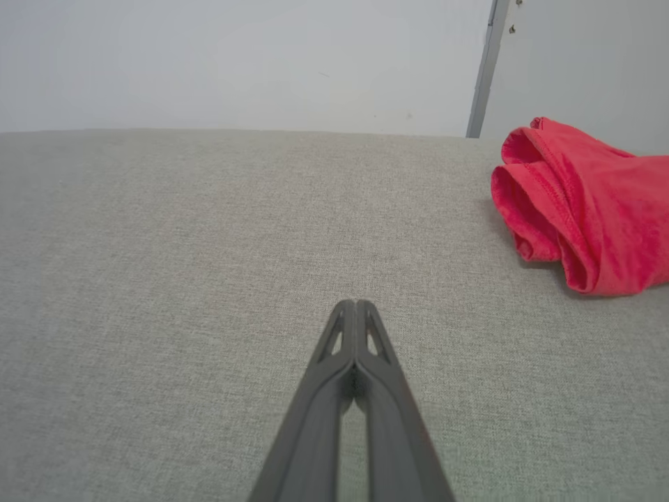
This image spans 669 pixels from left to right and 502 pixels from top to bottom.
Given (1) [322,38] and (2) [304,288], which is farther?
(1) [322,38]

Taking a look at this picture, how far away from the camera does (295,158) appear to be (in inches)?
13.61

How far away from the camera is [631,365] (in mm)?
162

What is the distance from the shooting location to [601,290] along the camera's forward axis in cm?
18.6

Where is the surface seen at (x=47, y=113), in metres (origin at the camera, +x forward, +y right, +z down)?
(0.713, -0.566, -0.272)

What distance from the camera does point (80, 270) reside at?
0.23 metres

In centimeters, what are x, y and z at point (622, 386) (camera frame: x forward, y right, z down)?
(15.5, 14.2, 6.6)

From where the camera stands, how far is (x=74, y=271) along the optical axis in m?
0.23

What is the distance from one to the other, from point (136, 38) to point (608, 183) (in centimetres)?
70.9

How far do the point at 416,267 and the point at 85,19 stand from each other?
0.71 m

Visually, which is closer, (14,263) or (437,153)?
(14,263)

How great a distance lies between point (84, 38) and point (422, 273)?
0.73m

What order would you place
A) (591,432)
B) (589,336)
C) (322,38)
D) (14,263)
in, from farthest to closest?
(322,38) → (14,263) → (589,336) → (591,432)

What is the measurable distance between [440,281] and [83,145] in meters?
0.43

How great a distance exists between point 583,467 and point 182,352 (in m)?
0.20

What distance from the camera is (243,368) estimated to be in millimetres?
175

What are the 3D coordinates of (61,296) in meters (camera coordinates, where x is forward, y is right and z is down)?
(0.218, -0.170, 0.029)

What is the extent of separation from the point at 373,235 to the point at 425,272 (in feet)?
0.16

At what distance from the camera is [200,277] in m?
0.22

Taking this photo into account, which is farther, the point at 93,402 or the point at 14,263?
the point at 14,263

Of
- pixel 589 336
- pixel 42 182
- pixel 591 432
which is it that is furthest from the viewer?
pixel 42 182

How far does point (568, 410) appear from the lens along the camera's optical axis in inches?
5.85

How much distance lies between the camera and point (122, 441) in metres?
0.15
